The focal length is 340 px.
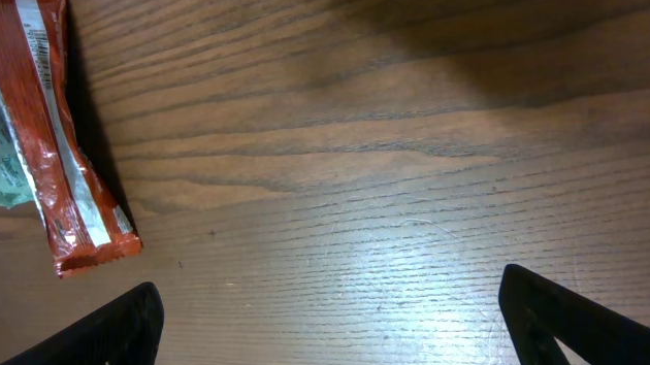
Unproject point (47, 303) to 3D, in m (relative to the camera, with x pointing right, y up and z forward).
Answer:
(-0.233, -0.102, 0.277)

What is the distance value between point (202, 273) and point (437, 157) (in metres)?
0.163

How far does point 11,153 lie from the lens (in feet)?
0.634

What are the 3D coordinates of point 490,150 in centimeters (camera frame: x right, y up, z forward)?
(7.4, 1.5, 14.9)

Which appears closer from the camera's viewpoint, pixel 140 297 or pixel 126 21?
pixel 140 297

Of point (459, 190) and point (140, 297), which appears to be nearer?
point (140, 297)

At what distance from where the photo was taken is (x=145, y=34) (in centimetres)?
18.3

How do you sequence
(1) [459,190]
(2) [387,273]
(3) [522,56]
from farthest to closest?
(2) [387,273] > (1) [459,190] > (3) [522,56]

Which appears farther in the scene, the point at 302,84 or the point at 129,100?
the point at 129,100

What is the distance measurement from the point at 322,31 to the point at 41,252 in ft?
0.910

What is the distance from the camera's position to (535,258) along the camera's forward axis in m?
0.156

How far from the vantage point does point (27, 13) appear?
176 millimetres

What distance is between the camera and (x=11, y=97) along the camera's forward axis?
0.566 feet

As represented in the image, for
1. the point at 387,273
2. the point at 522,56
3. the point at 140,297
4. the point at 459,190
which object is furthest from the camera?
the point at 387,273

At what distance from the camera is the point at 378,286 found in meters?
0.184

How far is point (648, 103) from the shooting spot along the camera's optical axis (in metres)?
0.129

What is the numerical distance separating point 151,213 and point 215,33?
4.81 inches

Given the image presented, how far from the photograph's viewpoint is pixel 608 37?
0.418 feet

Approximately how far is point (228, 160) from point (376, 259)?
99 mm

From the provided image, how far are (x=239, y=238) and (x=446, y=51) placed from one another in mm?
149

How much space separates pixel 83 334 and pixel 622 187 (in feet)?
0.621

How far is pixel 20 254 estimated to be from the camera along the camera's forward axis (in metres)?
0.269

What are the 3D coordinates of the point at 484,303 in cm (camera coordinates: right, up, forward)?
(8.0, -6.1, 16.9)
